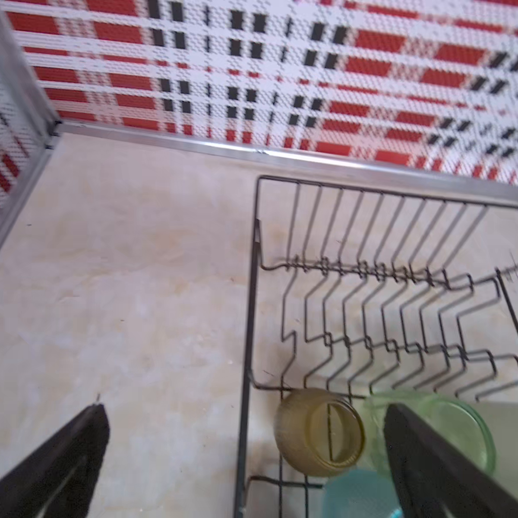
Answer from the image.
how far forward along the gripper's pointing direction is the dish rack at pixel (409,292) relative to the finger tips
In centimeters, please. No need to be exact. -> 29 centimeters more.
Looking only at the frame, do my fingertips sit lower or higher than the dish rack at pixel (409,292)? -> In the frame, the fingertips appear lower than the dish rack at pixel (409,292).
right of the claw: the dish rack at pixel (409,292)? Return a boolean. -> True
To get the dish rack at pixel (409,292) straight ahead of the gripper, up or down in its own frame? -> Move the gripper down.
